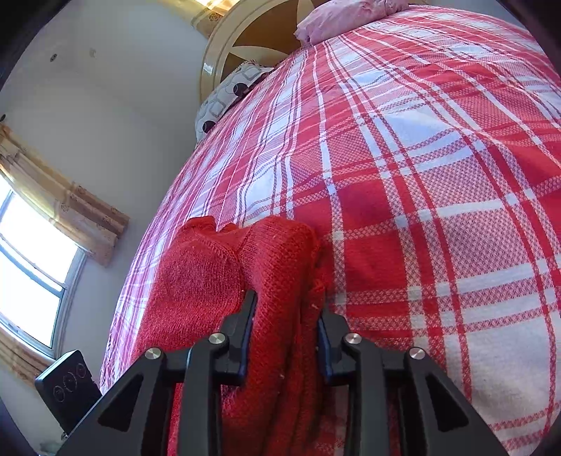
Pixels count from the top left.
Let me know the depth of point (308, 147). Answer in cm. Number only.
19.9

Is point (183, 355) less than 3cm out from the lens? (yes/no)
No

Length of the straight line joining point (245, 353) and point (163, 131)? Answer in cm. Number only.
225.7

